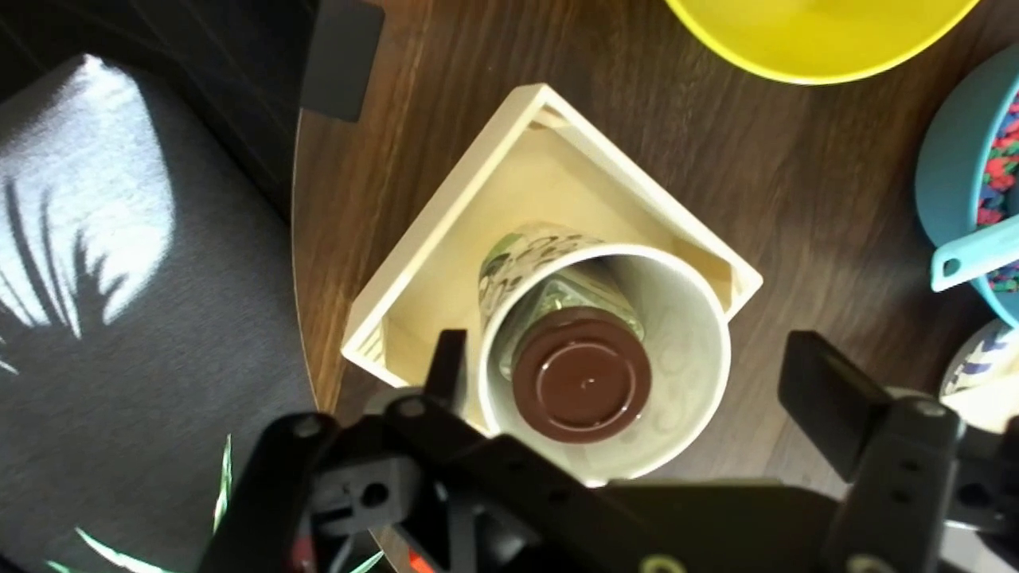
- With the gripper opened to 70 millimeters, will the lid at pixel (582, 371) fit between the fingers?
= Yes
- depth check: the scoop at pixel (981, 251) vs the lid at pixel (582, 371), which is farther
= scoop
